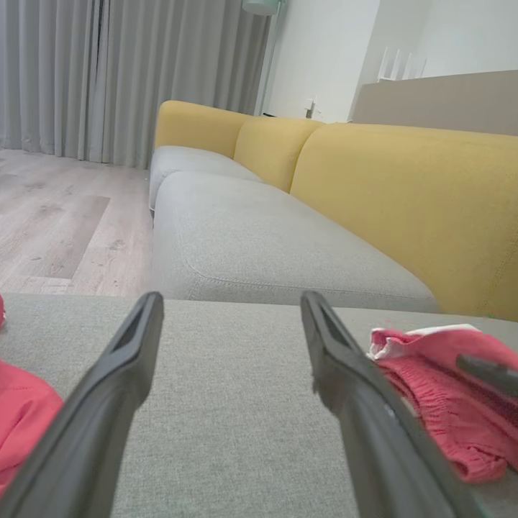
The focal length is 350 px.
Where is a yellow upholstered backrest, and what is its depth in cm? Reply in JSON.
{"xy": [493, 211], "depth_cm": 69.1}
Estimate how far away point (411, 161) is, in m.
0.929
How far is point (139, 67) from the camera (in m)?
3.090
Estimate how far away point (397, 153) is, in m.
0.994
